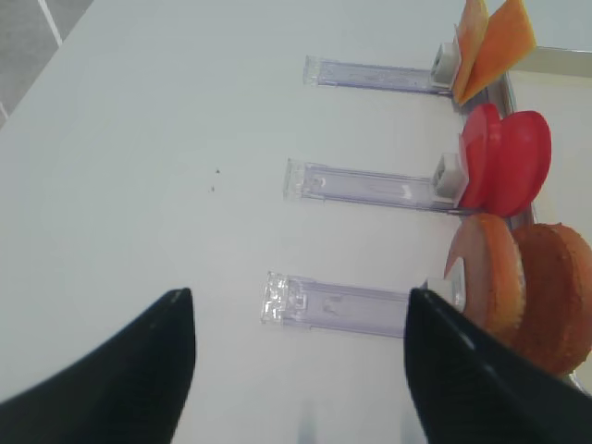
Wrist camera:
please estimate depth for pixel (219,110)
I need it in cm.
45.2 cm
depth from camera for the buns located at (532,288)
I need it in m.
0.273 m
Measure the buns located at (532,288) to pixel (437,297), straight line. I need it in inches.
7.7 in
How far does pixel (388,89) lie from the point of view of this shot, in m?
0.475 m
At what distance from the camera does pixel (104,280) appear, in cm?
34.1 cm
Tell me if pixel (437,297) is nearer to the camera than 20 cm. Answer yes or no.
yes
